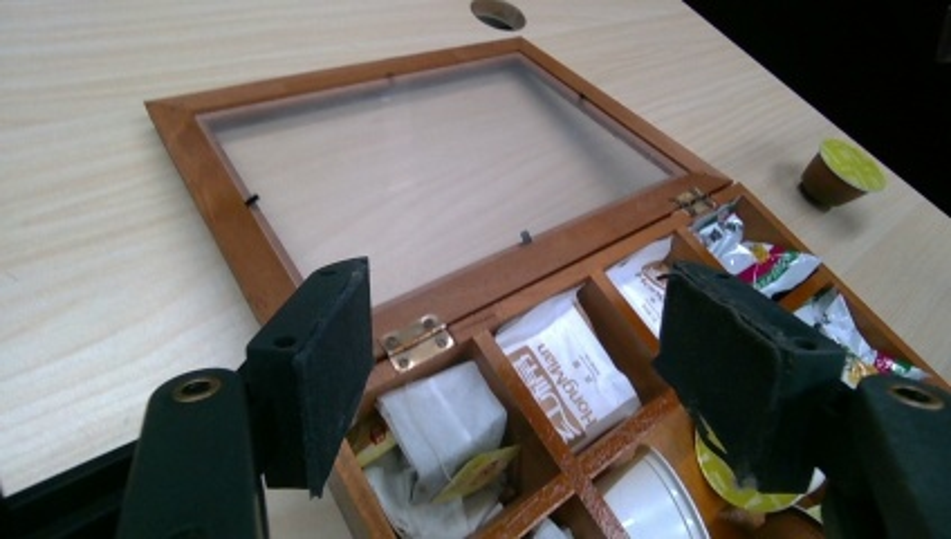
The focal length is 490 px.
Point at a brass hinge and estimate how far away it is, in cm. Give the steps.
Position in the image: (420, 342)
Endpoints: (388, 356), (444, 328)
Size in pixels = √((444 − 388)² + (356 − 328)²) = 63 px
Physical size ≈ 2.3 cm
Depth = focal length × physical size / size in pixels = 490 × 2.3 / 63 = 17.9 cm
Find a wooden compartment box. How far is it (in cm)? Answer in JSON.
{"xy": [344, 162], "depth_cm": 27.7}
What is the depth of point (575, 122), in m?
0.36
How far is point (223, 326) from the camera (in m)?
0.21
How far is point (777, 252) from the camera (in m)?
0.26
